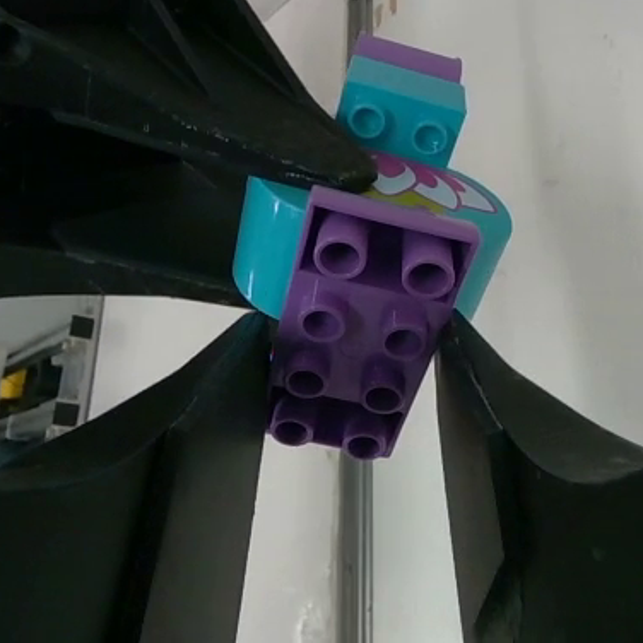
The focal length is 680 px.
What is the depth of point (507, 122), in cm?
45.8
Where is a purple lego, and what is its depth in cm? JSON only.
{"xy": [380, 267], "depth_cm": 13.0}
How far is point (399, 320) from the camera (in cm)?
12.8
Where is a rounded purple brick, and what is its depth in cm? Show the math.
Location: (342, 236)
Edge pixels: (335, 276), (350, 216)
Span in pixels = √((350 − 335)² + (276 − 216)²) = 62 px
True span ≈ 1.1 cm
Depth = focal length × true span ÷ span in pixels = 680 × 1.1 ÷ 62 = 12.1 cm
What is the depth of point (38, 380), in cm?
100.9
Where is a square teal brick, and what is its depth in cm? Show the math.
Location: (406, 113)
Edge pixels: (343, 97), (460, 128)
Span in pixels = √((460 − 343)² + (128 − 97)²) = 121 px
True span ≈ 3.1 cm
Depth = focal length × true span ÷ span in pixels = 680 × 3.1 ÷ 121 = 17.4 cm
